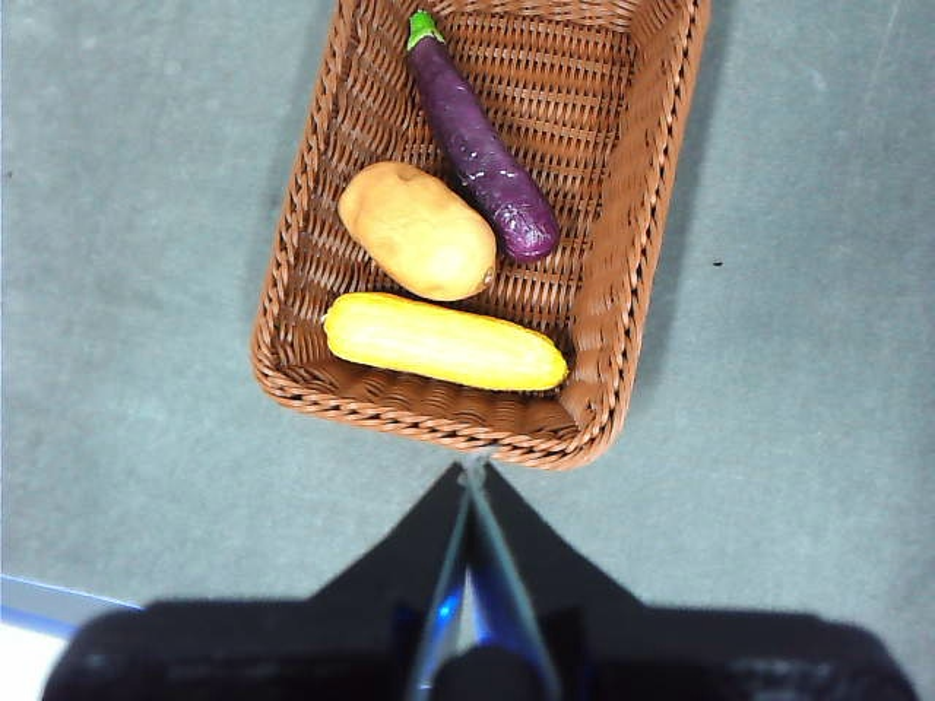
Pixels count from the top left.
> How far should the jaws open to grab the yellow corn cob seen at (444, 342) (millimeters)? Digits only.
38
> How far should the jaws open to grab the tan-orange potato seen at (418, 228) (millimeters)? Digits only.
53
> How far should the jaws open to grab the purple eggplant seen at (481, 145) (millimeters)? Digits only.
29
> Which object has the greater depth, the purple eggplant seen at (481, 145) or the dark grey table seen at (145, 219)?
dark grey table
